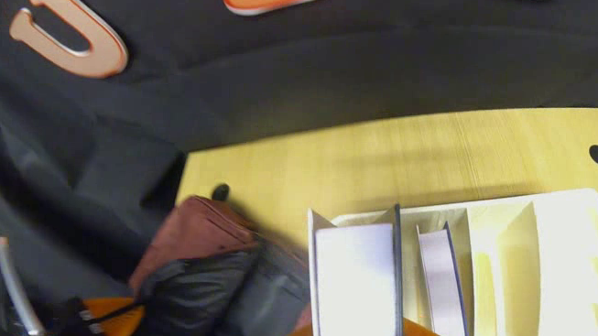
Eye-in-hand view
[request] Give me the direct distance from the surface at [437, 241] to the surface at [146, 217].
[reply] The distance is about 65.4 cm.
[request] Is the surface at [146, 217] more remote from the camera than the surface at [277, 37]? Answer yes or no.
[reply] Yes
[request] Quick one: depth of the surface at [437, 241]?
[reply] About 22.9 cm from the camera.
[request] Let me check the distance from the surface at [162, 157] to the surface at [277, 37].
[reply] I'd say 48.9 cm.
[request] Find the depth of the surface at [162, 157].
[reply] Roughly 68.2 cm from the viewpoint.
